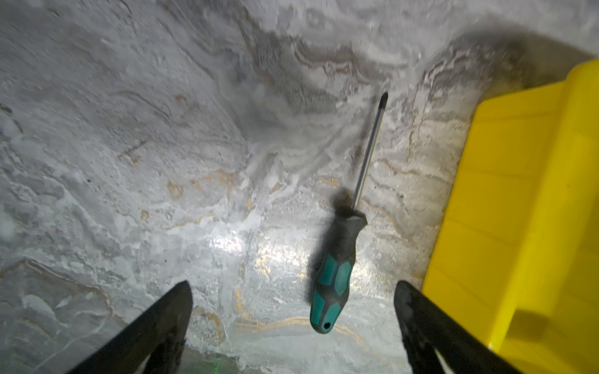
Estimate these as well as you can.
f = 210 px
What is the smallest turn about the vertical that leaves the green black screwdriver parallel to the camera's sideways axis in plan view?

Roughly 74 degrees

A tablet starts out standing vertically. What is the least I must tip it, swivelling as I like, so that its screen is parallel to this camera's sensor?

Roughly 78 degrees

